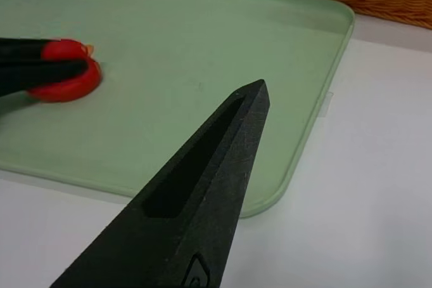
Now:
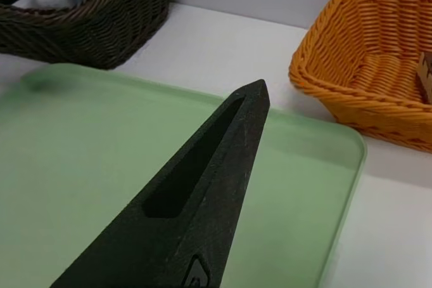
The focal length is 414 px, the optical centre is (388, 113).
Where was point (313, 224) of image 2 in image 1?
[307, 72]
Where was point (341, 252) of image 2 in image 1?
[333, 93]
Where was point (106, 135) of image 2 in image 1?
[107, 10]
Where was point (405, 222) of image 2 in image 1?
[392, 73]
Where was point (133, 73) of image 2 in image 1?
out of view
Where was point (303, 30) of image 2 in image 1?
out of view
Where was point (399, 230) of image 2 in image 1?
[386, 78]
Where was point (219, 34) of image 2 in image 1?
out of view
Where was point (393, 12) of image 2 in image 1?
out of view
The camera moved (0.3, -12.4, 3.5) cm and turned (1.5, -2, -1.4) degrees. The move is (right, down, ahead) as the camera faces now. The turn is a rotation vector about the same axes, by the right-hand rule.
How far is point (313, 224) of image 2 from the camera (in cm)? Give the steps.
Match in image 1: (307, 72)
Lens distortion: small
Corrected for the turn = (307, 72) rotated by (-1.5, 2, 1.4) degrees = (323, 81)
Parallax in y = 81 − 224 = -143 px
Pixels from centre = 81 − 113 = -32 px
Depth = (focal length × move down − pixels from centre × move ahead) ÷ parallax = (414 × (-12.4) − (-32) × 3.5) ÷ (-143) = (-5133.6 − (-112)) ÷ (-143) = -5021.6 ÷ (-143) = 35.1 cm
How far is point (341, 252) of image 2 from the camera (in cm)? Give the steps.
Match in image 1: (333, 93)
Lens distortion: small
Corrected for the turn = (333, 93) rotated by (-1.5, 2, 1.4) degrees = (348, 103)
Parallax in y = 103 − 252 = -149 px
Pixels from centre = 103 − 113 = -10 px
Depth = (focal length × move down − pixels from centre × move ahead) ÷ parallax = (414 × (-12.4) − (-10) × 3.5) ÷ (-149) = (-5133.6 − (-35)) ÷ (-149) = -5098.6 ÷ (-149) = 34.2 cm
